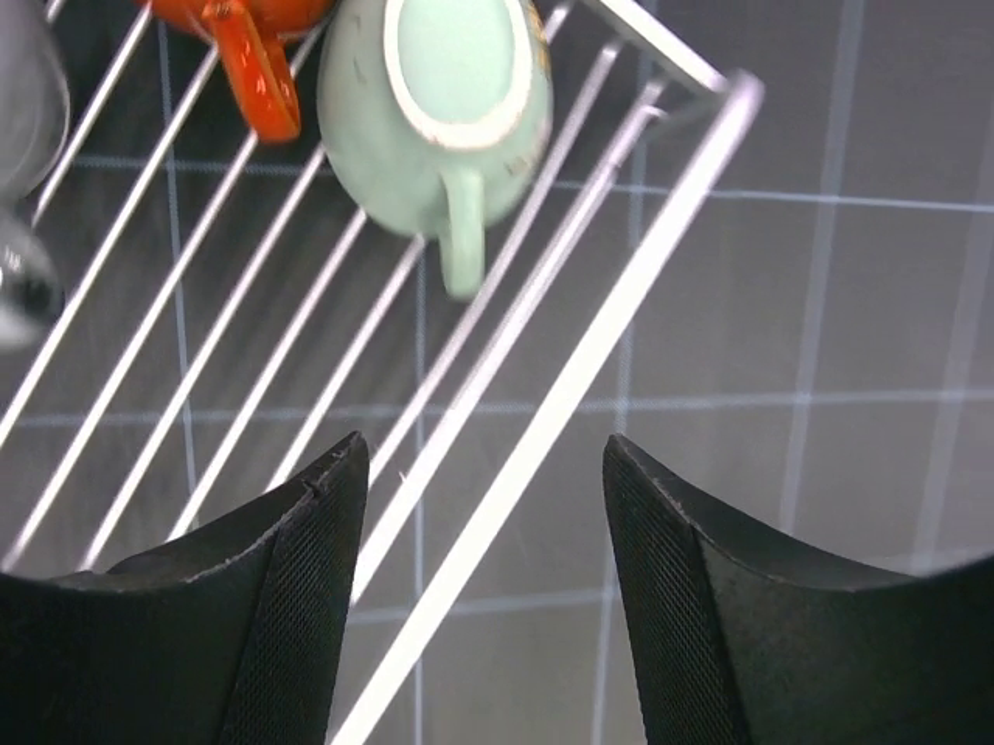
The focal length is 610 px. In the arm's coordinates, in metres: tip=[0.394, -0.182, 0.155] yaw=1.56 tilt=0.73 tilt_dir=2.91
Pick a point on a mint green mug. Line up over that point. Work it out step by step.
Mint green mug: pixel (458, 109)
Spot straight below the gripper: (426, 365)
Gap right in the image ≈ -0.001 m
Gap up in the image ≈ 0.088 m
Image right, in the arm's axes = (cos(yaw), sin(yaw)) = (cos(1.56), sin(1.56)) = (0.011, 1.000)
Image up, in the arm's axes = (-sin(yaw), cos(yaw)) = (-1.000, 0.011)
Move = gap right × image right + gap up × image up = -0.001 × (0.011, 1.000) + 0.088 × (-1.000, 0.011) = (-0.088, 0.000) m
New position = tip + move = (0.394, -0.182) + (-0.088, 0.000) = (0.306, -0.182) m
Distance to move = √((-0.088)² + 0.000²) = 0.088 m
Lined up to begin with (within 0.02 m)? 0.088 ≥ 0.02, so no
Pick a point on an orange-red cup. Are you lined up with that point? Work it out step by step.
Orange-red cup: pixel (250, 38)
Spot straight below the gripper: (426, 365)
Gap right in the image ≈ -0.057 m
Gap up in the image ≈ 0.108 m
Image right, in the arm's axes = (cos(yaw), sin(yaw)) = (cos(1.56), sin(1.56)) = (0.011, 1.000)
Image up, in the arm's axes = (-sin(yaw), cos(yaw)) = (-1.000, 0.011)
Move = gap right × image right + gap up × image up = -0.057 × (0.011, 1.000) + 0.108 × (-1.000, 0.011) = (-0.109, -0.056) m
New position = tip + move = (0.394, -0.182) + (-0.109, -0.056) = (0.285, -0.238) m
Distance to move = √((-0.109)² + (-0.056)²) = 0.123 m
Lined up (within 0.02 m)? 0.123 ≥ 0.02, so no
